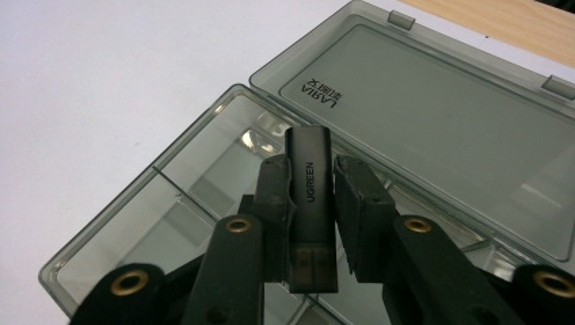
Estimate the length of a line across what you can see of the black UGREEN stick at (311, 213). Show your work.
True span ≈ 5.0 cm
Opposite edges: (310, 126), (312, 291)
Span in the image = √((312 − 310)² + (291 − 126)²) = 165 px
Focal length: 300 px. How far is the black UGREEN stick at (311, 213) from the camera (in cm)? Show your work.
Distance = focal length × true span ÷ span in the image = 300 × 5.0 ÷ 165 = 9.1 cm
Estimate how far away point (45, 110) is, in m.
0.214
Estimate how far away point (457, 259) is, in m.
0.059
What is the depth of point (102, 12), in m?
0.260
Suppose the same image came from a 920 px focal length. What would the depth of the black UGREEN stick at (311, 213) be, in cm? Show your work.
Distance = focal length × true span ÷ span in the image = 920 × 5.0 ÷ 165 = 27.9 cm
